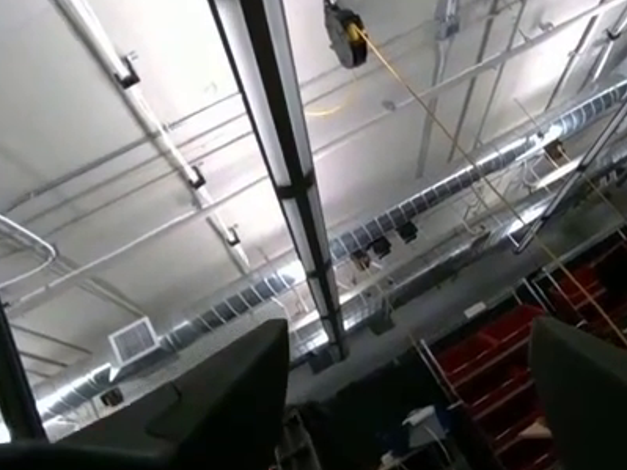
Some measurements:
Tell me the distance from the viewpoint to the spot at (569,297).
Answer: Around 381.7 cm.
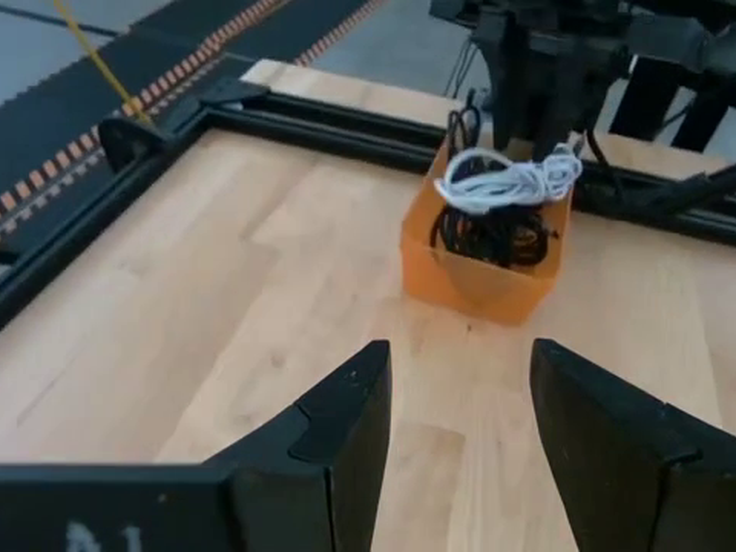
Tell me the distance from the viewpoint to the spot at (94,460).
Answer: Around 32.4 cm.
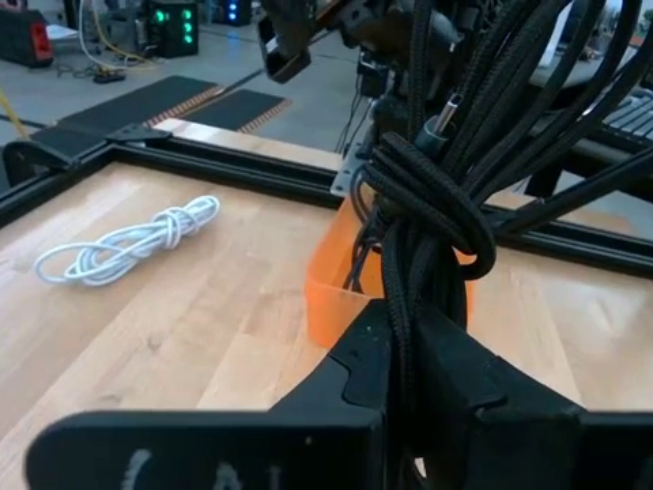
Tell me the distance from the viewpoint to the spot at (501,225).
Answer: Around 51.0 cm.
